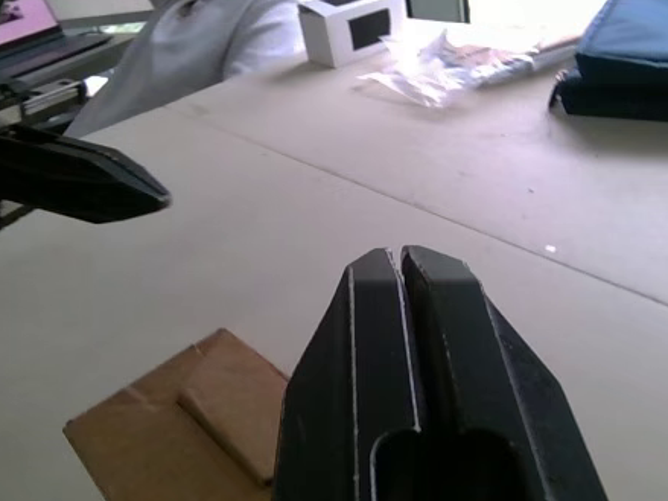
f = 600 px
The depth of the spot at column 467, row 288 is 7.6 centimetres.
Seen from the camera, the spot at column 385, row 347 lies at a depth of 6.8 centimetres.
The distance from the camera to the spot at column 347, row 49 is 69.7 centimetres.
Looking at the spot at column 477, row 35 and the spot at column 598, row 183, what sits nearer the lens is the spot at column 598, row 183.
